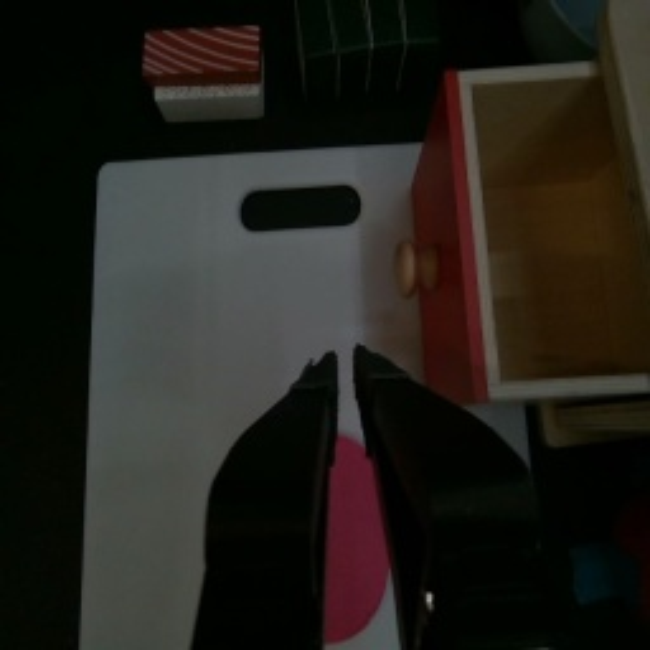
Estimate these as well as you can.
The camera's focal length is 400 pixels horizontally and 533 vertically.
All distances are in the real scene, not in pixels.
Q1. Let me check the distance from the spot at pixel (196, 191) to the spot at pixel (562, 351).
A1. 10.6 inches

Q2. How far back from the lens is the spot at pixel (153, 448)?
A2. 10.5 inches

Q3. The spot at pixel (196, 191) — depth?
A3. 11.3 inches

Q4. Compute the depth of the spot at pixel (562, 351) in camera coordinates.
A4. 10.6 inches

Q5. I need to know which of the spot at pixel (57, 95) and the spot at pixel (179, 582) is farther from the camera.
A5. the spot at pixel (57, 95)

